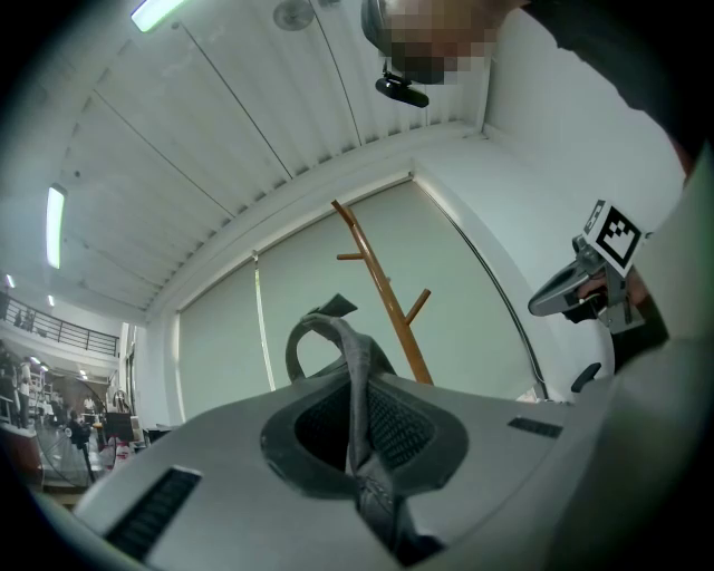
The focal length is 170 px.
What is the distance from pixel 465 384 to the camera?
33.60 inches

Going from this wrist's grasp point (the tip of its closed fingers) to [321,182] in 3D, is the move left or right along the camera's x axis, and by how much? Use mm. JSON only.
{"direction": "left", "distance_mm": 338}

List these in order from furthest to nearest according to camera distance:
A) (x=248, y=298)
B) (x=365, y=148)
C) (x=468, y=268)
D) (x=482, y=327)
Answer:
(x=248, y=298), (x=365, y=148), (x=468, y=268), (x=482, y=327)

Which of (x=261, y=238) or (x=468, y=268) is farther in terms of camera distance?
(x=261, y=238)

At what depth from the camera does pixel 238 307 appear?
1508 mm

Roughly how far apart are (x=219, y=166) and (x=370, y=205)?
1.43m

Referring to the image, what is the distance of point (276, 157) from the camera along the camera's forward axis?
1201 mm

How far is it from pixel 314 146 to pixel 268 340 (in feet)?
5.74

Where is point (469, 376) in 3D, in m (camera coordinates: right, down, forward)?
(0.688, 0.564, 0.863)

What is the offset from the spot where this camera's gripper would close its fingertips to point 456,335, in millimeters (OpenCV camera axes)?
(618, 261, 851)

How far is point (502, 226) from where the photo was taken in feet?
2.84

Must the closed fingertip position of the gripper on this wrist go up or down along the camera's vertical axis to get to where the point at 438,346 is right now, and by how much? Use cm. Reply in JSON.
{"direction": "down", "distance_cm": 32.8}

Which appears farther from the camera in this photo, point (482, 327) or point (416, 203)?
point (416, 203)

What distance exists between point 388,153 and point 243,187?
1.41 m

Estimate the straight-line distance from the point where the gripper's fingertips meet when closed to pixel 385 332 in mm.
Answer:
1016

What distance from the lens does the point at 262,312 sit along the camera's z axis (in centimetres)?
138.7

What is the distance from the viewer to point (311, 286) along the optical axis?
133.3 cm

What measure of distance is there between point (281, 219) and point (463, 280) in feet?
5.43

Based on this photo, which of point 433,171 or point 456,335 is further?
point 433,171

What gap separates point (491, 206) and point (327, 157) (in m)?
1.46

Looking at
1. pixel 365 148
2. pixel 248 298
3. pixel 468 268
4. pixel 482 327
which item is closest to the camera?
pixel 482 327

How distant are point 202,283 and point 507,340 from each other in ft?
10.21

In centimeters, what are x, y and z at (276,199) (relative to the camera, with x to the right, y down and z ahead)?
(-79.5, -84.2, 143.6)

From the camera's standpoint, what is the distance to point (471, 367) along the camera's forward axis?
87.7 cm

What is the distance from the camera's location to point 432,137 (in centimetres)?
121.1

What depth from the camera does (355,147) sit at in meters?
1.34

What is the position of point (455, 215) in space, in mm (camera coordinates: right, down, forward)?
(770, -554, 1170)
